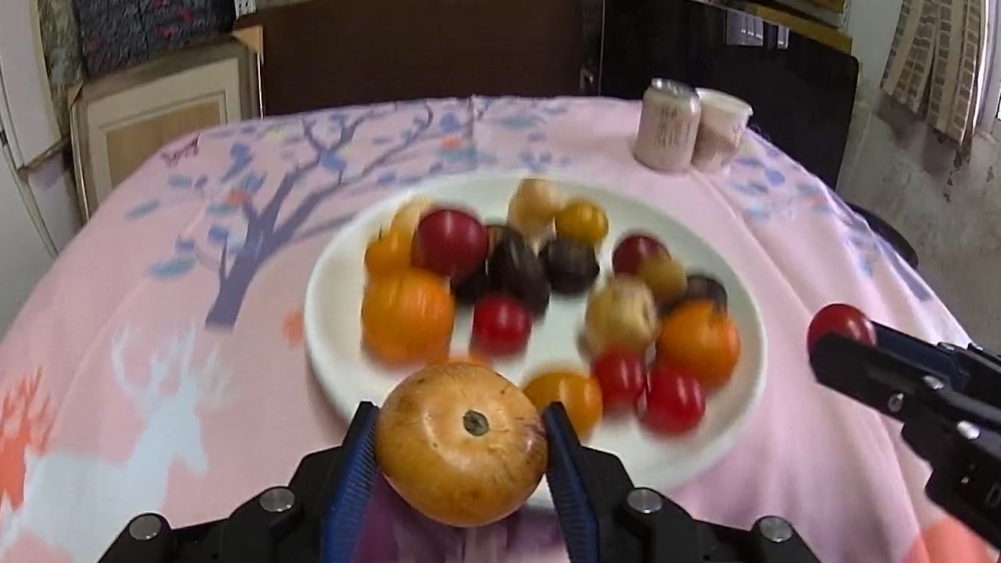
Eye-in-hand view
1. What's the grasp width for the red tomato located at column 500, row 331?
30 mm.
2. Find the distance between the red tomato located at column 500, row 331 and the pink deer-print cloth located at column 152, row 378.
206 mm.
